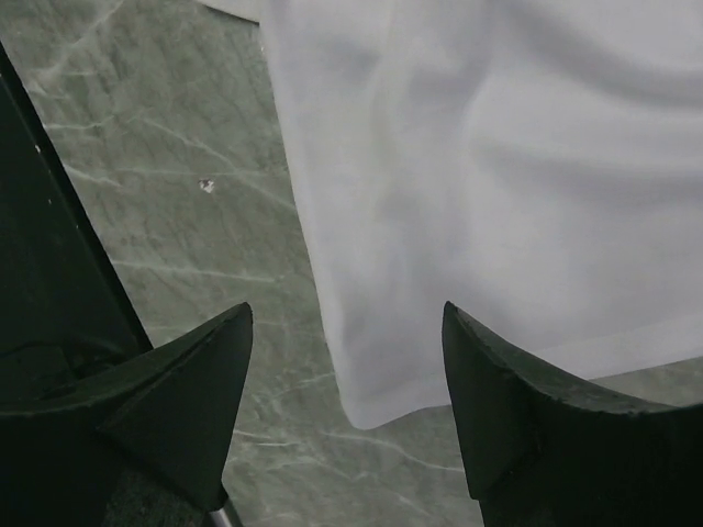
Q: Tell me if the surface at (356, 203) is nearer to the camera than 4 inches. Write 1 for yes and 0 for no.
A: 0
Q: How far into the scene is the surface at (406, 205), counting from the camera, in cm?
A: 19.8 centimeters.
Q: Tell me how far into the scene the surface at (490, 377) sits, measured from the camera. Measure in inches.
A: 3.6 inches.
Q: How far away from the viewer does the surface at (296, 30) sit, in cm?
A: 18.2 centimeters.
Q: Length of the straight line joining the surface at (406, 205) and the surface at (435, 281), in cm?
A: 3.9 centimeters.
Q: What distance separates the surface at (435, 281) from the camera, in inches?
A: 8.2 inches.
